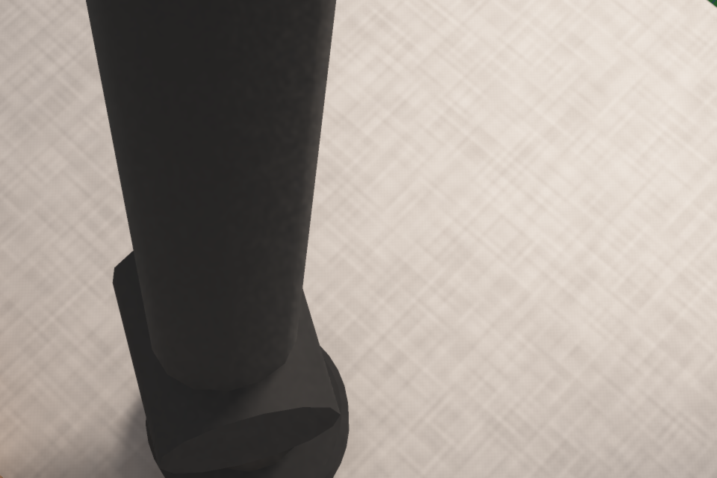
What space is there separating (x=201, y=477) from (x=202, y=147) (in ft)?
1.432

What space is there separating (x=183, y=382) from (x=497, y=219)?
313 millimetres

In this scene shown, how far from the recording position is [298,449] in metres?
0.823

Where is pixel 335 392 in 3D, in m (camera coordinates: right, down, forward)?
(-0.013, 0.089, 0.835)

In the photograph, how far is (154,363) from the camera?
672 mm

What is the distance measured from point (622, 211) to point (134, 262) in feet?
1.168

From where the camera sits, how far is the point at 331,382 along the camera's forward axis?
0.837m

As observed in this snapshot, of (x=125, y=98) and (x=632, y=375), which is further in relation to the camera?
(x=632, y=375)

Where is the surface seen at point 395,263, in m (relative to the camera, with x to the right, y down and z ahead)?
(0.023, 0.015, 0.900)

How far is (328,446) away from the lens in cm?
82.4

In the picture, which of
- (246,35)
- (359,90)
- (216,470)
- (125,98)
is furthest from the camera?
(359,90)

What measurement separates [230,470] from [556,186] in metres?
0.277

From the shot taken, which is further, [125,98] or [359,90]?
[359,90]

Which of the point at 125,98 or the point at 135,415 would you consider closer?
the point at 125,98

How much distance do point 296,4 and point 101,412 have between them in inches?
21.75

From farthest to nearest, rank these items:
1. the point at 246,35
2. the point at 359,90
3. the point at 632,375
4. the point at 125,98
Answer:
the point at 359,90 → the point at 632,375 → the point at 125,98 → the point at 246,35

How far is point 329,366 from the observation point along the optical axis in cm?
84.1

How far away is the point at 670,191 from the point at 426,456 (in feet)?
0.763

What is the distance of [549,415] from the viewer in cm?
86.5

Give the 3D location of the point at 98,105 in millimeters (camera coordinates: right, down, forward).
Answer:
(-170, -87, 939)

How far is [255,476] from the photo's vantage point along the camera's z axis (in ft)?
2.684

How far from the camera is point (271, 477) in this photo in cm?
81.8

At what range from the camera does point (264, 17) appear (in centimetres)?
35.4
